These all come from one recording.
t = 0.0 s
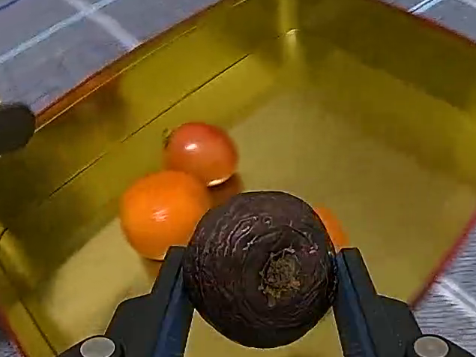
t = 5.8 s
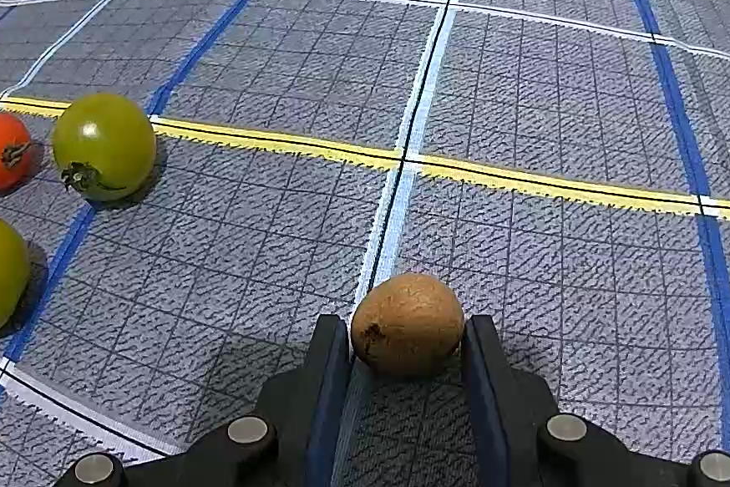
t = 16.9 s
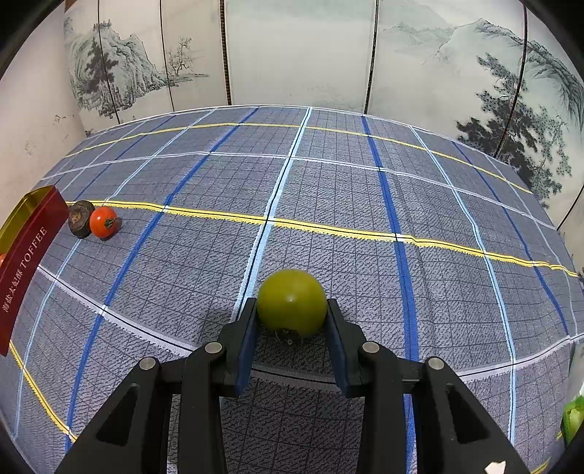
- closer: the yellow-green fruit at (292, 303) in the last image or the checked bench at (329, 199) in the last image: the yellow-green fruit
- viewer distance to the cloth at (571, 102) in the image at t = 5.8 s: 18.8 cm
